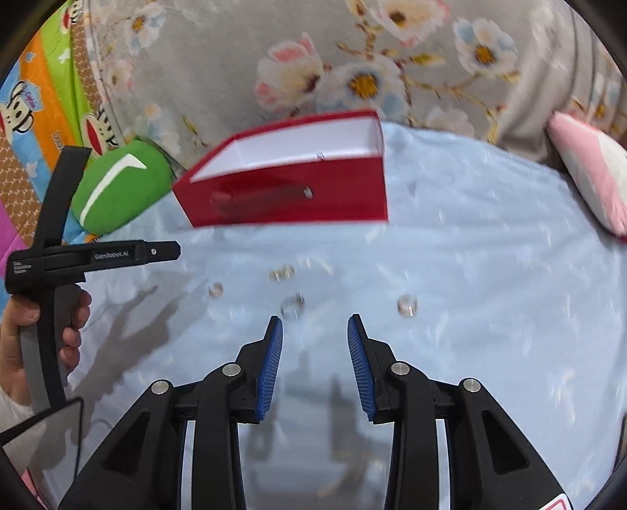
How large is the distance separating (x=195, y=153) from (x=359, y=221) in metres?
0.59

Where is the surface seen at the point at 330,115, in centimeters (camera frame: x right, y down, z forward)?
(3.2, -30.0, 42.6)

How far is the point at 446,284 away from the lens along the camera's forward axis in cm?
20.7

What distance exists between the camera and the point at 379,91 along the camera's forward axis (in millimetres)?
438

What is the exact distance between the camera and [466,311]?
179mm

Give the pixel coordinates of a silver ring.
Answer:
[293,305]

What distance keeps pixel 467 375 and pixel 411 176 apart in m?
0.35

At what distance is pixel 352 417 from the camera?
136 millimetres

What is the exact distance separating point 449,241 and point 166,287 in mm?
356

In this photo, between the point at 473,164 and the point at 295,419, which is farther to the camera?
the point at 473,164

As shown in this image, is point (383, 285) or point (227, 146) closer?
point (383, 285)

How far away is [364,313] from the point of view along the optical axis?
0.20m

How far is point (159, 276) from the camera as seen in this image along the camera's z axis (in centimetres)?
29.9

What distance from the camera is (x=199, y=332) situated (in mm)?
212

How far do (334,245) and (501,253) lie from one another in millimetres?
203

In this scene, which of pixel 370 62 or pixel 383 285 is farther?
pixel 370 62

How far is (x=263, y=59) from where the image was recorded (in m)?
0.40

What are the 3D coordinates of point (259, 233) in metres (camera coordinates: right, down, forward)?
(-0.076, -0.042, 0.327)
